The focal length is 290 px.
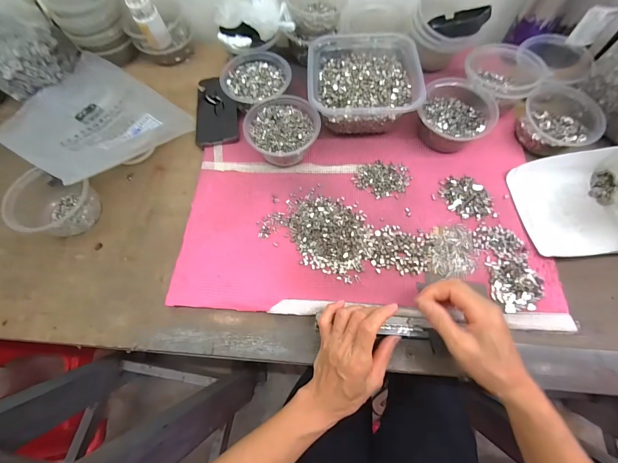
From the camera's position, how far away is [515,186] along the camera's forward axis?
0.448m

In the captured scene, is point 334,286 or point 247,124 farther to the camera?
point 247,124

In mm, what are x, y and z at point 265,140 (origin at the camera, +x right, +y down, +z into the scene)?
(-66, -136, 441)

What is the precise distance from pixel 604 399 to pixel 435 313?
2.817 ft

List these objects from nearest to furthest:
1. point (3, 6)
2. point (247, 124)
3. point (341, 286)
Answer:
point (341, 286) < point (247, 124) < point (3, 6)

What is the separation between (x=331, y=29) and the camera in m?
0.525

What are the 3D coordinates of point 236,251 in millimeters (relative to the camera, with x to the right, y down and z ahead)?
(-106, 29, 431)

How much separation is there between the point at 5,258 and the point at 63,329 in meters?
0.162

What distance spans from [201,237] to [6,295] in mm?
280

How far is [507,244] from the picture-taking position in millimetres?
409

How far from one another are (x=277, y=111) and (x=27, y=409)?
75.9 cm

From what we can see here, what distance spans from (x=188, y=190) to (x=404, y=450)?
0.540 meters

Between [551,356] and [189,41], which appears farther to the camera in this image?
[189,41]

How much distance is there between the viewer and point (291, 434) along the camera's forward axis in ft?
1.090

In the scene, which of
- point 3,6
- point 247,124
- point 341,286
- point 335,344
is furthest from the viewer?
point 3,6

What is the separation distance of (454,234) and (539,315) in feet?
0.459

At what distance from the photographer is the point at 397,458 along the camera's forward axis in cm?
46.6

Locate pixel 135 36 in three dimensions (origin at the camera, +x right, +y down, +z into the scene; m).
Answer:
(-0.329, -0.371, 0.559)

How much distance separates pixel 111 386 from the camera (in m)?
0.871

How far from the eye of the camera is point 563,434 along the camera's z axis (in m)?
0.270

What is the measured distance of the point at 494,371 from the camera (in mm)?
281

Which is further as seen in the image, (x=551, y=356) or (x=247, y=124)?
(x=247, y=124)

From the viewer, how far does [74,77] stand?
55.3 cm
